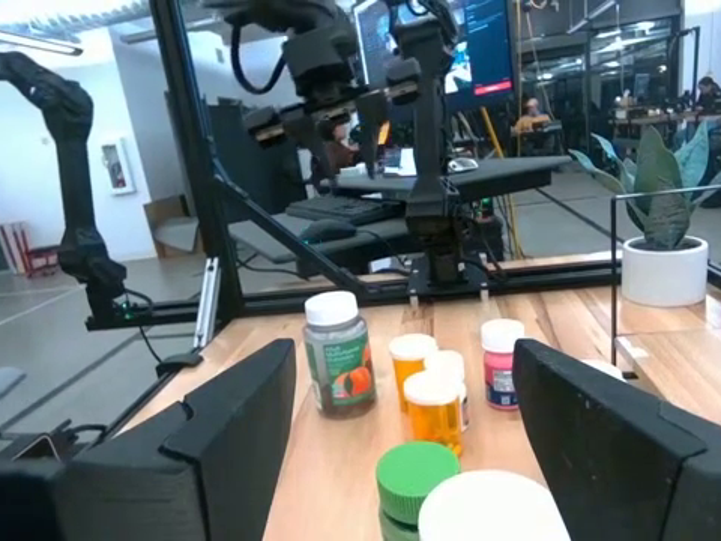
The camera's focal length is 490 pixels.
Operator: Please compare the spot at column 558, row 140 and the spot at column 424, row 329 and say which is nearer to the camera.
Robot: Pretty sure it's the spot at column 424, row 329.
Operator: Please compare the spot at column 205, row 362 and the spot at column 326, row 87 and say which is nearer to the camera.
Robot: Pretty sure it's the spot at column 326, row 87.
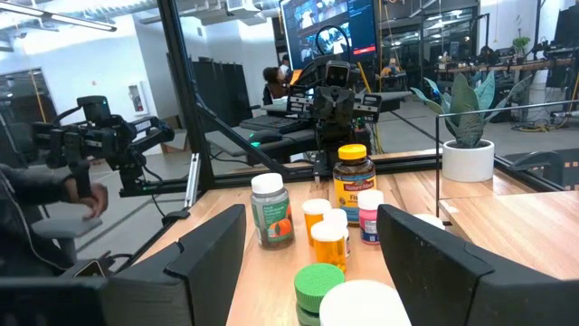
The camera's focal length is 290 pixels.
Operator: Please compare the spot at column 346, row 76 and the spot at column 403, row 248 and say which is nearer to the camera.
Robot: Pretty sure it's the spot at column 403, row 248.
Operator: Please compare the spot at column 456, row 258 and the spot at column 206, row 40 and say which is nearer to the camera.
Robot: Pretty sure it's the spot at column 456, row 258.
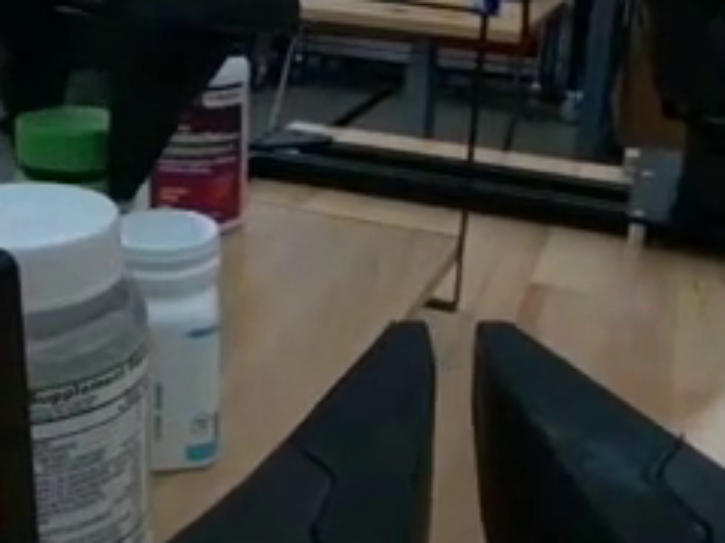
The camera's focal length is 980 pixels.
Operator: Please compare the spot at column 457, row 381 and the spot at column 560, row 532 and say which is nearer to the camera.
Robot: Pretty sure it's the spot at column 560, row 532.
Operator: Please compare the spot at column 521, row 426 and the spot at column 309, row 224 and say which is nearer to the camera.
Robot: Pretty sure it's the spot at column 521, row 426.
